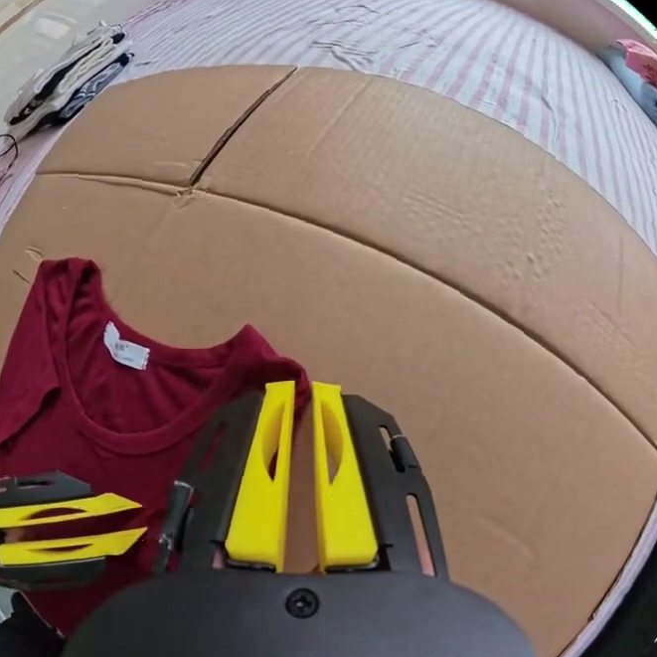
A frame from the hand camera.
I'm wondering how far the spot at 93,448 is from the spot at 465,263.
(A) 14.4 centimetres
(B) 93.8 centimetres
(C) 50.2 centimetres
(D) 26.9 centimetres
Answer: C
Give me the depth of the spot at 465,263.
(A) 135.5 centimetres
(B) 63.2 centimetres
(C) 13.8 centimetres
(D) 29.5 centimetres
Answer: D
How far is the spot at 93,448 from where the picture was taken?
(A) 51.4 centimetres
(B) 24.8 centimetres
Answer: B
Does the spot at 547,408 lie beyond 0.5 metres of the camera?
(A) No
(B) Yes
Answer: A
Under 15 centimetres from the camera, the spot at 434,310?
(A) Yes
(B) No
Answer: B
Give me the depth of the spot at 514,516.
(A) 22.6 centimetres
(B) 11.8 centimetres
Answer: A
